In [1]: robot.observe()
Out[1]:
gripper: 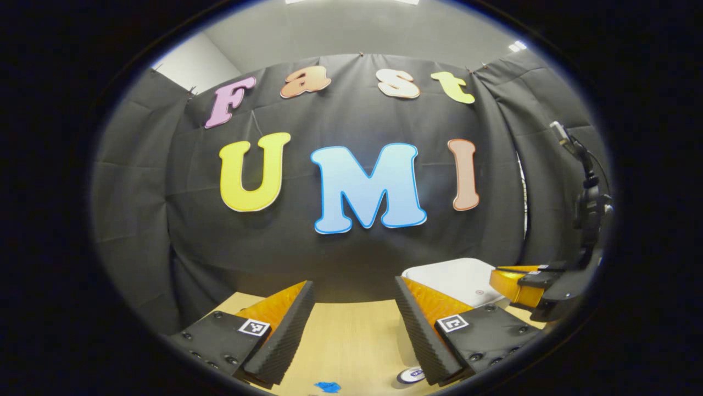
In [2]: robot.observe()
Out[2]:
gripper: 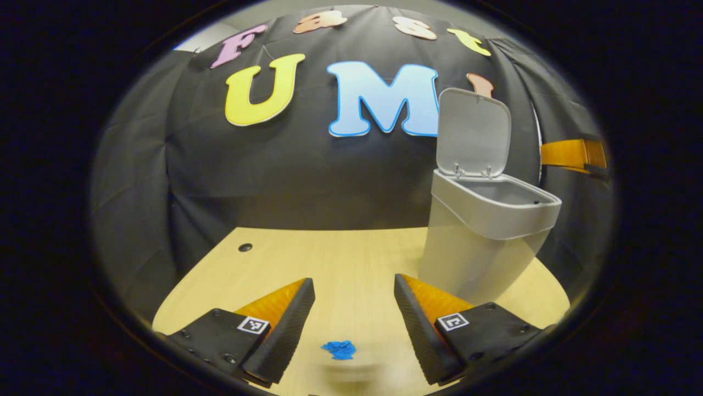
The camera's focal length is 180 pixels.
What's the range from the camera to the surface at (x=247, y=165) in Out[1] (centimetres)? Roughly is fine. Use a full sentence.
From where the picture was taken, the surface at (x=247, y=165) in Out[1] is about 66 cm away.
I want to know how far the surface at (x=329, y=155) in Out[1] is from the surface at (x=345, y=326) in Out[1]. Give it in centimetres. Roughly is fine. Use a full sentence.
The Euclidean distance from the surface at (x=329, y=155) in Out[1] to the surface at (x=345, y=326) in Out[1] measures 75 cm.
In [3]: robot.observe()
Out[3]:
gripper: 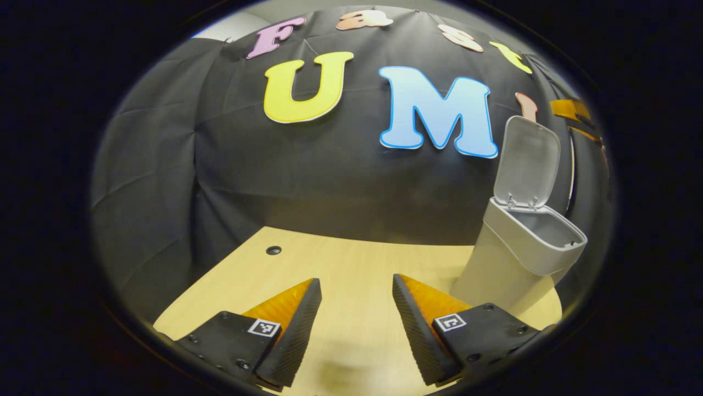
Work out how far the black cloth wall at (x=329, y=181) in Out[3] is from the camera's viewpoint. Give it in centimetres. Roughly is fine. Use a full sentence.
Measured from the camera, the black cloth wall at (x=329, y=181) in Out[3] is 61 cm away.
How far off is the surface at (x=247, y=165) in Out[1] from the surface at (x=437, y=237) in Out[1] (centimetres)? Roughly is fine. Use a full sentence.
The direct distance between the surface at (x=437, y=237) in Out[1] and the surface at (x=247, y=165) in Out[1] works out to 89 cm.
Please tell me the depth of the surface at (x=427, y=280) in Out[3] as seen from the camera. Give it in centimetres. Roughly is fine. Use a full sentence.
The surface at (x=427, y=280) in Out[3] lies at roughly 49 cm from the camera.
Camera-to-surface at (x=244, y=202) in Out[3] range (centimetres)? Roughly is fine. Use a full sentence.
From where the picture was taken, the surface at (x=244, y=202) in Out[3] is about 74 cm away.
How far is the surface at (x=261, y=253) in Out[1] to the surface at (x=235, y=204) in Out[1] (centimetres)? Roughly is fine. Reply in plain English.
Straight-line distance, the surface at (x=261, y=253) in Out[1] to the surface at (x=235, y=204) in Out[1]: 26 cm.
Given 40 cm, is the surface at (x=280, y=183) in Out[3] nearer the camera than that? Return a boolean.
False
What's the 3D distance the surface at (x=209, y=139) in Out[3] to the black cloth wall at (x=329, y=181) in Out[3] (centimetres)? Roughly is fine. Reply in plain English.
Straight-line distance, the surface at (x=209, y=139) in Out[3] to the black cloth wall at (x=329, y=181) in Out[3]: 74 cm.
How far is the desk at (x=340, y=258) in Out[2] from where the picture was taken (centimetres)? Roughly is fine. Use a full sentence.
The desk at (x=340, y=258) in Out[2] has a depth from the camera of 55 cm.
